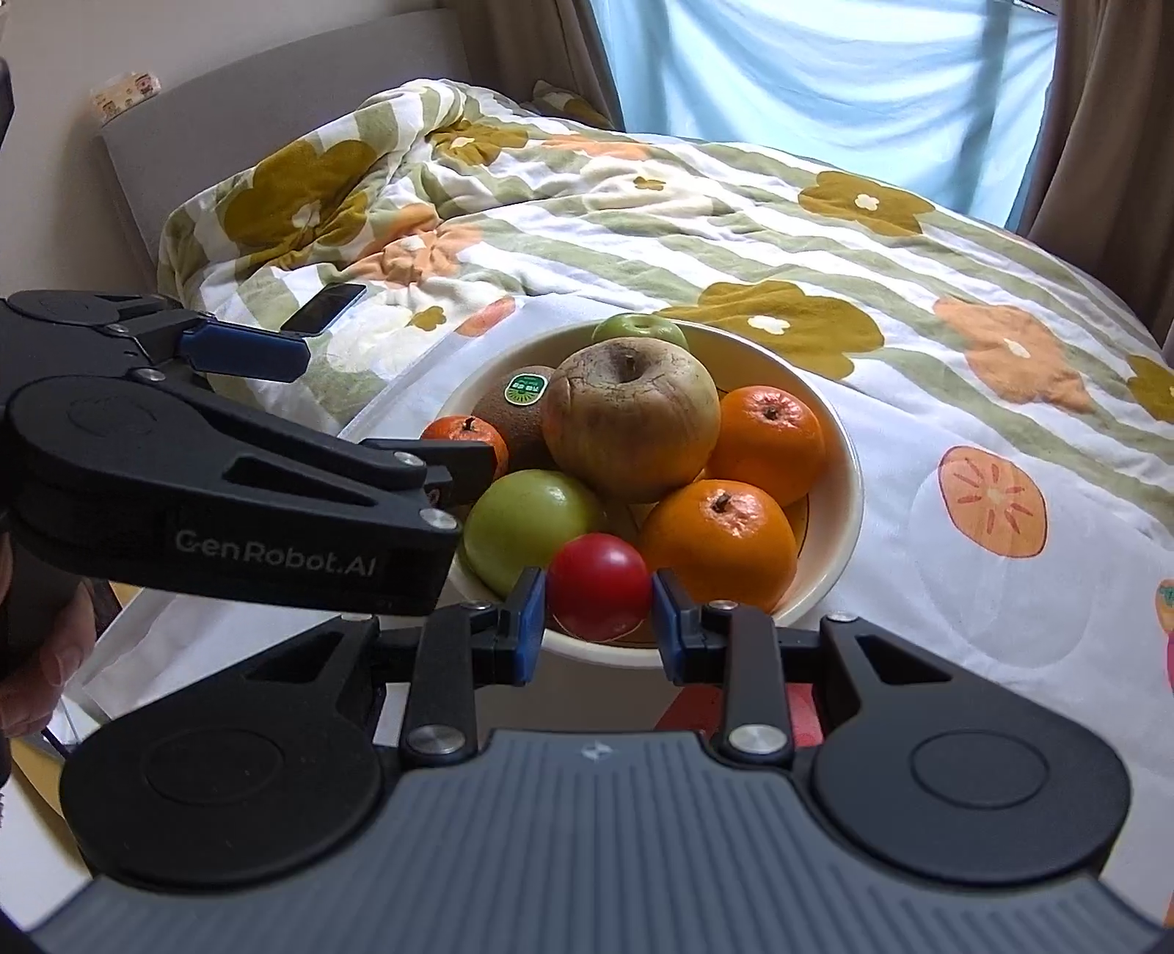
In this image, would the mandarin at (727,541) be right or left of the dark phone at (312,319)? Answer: right
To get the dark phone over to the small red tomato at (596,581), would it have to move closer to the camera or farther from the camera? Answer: closer
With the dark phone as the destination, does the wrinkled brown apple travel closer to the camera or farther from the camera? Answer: farther
